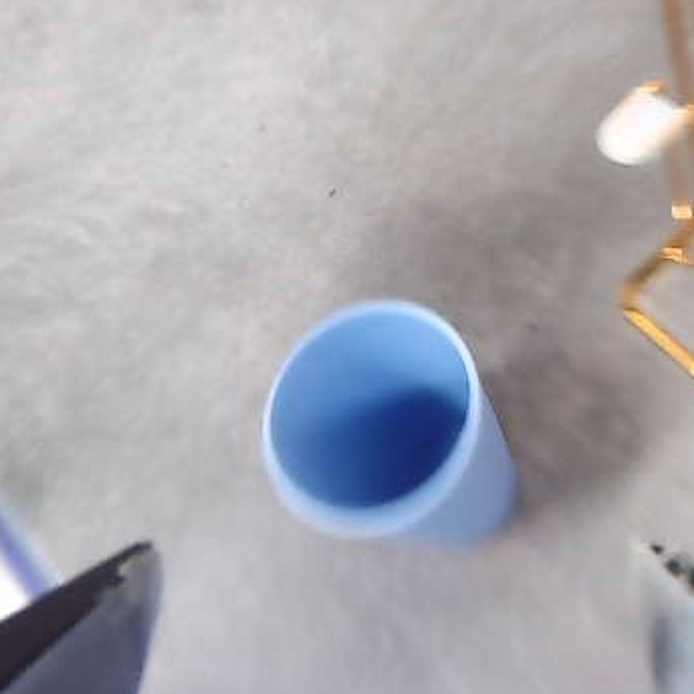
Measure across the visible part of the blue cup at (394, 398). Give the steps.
True size: about 8.4 cm
Endpoints: (383, 536), (402, 300)
Apparent size = sqrt((402 - 383)^2 + (536 - 300)^2) = 237 px
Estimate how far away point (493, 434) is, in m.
0.333
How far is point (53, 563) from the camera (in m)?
0.468
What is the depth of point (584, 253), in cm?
42.3
